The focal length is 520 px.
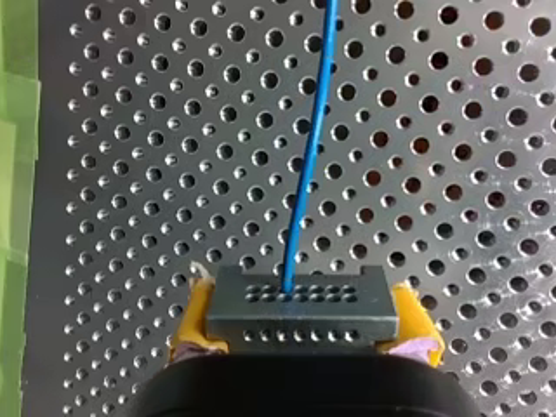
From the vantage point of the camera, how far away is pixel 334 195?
273mm

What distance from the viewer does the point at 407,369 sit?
0.081 metres

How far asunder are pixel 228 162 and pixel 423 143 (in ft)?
0.335

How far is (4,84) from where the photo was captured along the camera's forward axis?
12.11 inches

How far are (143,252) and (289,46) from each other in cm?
14.4

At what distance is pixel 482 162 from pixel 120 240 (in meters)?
0.205

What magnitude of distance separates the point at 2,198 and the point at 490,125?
0.925 ft

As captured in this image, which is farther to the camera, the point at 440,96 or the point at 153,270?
the point at 153,270

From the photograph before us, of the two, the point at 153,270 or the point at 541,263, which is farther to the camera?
the point at 153,270

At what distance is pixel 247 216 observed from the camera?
0.288m

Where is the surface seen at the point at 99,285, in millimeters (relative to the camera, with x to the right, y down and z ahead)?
(-109, 47, 322)

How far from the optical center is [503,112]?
0.800ft

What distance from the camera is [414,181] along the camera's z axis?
10.43 inches

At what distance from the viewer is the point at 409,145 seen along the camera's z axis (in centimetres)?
25.8

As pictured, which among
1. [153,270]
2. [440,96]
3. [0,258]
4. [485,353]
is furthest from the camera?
[0,258]

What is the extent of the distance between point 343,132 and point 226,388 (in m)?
0.206

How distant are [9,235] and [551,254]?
31.0cm

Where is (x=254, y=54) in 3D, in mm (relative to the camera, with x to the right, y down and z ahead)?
(-12, -79, 271)

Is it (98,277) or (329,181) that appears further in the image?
(98,277)

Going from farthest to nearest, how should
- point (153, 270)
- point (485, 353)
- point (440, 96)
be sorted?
point (153, 270)
point (485, 353)
point (440, 96)

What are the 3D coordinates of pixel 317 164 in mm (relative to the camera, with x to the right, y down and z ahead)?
(20, -23, 271)

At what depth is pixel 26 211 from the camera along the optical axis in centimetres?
32.3

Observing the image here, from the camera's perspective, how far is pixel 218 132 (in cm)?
28.1
